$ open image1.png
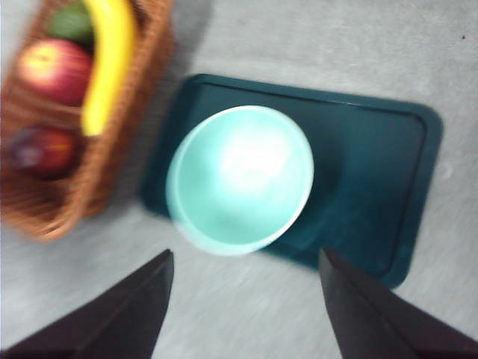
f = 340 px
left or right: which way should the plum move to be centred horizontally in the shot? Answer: right
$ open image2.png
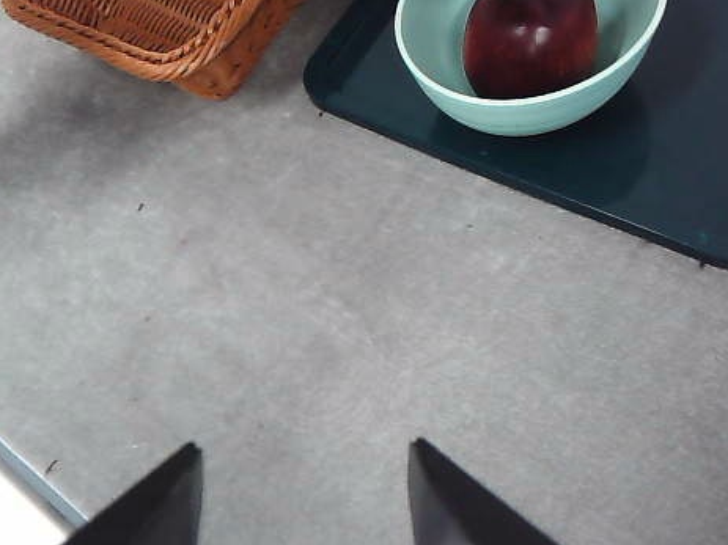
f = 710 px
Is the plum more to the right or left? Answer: right
